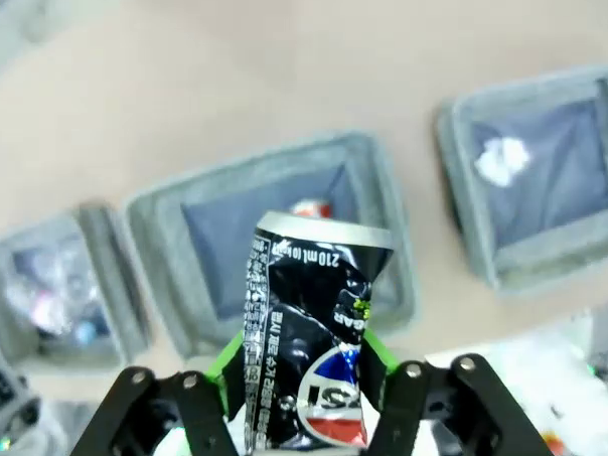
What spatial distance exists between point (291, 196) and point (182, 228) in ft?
0.46

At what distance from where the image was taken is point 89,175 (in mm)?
449

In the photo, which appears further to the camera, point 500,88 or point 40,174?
point 40,174

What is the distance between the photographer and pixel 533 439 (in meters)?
0.07

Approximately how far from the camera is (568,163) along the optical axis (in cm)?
38.6

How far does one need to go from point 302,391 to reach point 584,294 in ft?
1.70

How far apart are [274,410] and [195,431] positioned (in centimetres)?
3.7

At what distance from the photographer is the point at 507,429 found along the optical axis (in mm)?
75

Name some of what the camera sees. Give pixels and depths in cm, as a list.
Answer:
- can (312, 337): 10.8 cm

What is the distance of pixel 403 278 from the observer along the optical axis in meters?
0.39

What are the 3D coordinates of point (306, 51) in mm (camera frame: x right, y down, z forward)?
(4, -207, 398)

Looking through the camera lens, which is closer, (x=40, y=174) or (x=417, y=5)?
(x=417, y=5)

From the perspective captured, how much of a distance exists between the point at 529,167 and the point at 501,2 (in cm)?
21.8

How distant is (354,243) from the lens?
0.10 m

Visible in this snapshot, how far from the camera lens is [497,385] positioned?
0.09 m

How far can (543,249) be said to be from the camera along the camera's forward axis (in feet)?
1.33

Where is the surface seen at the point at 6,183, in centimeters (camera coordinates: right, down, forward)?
(-49.5, -7.7, 46.6)

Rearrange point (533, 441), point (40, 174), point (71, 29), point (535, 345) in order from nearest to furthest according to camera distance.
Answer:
point (533, 441) < point (71, 29) < point (40, 174) < point (535, 345)
